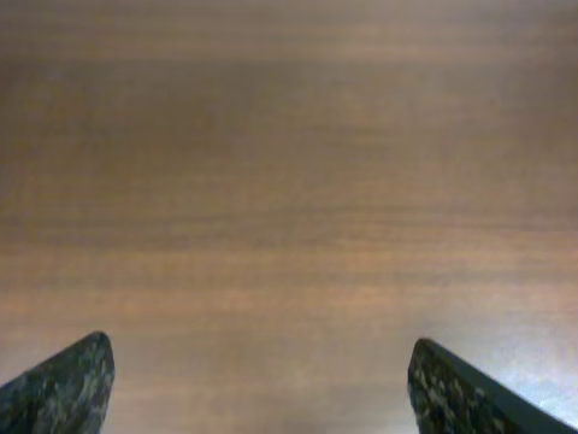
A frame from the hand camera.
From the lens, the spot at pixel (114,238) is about 48.4 cm away.
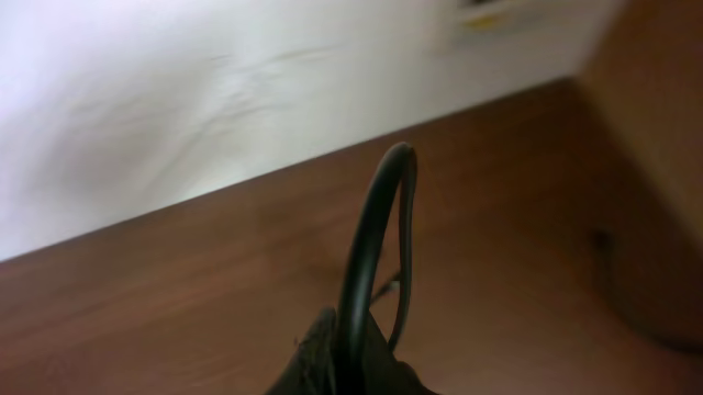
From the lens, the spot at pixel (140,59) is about 29.7 cm away.
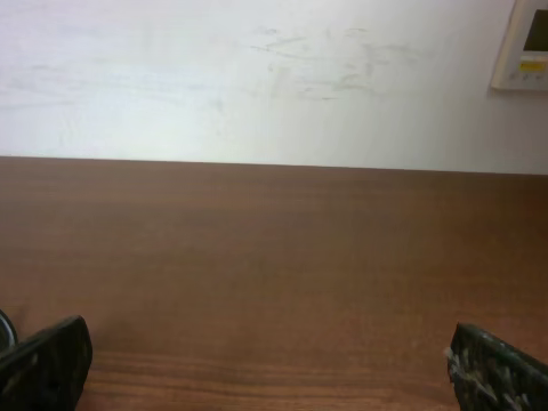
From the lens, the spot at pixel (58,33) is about 52.9 cm away.
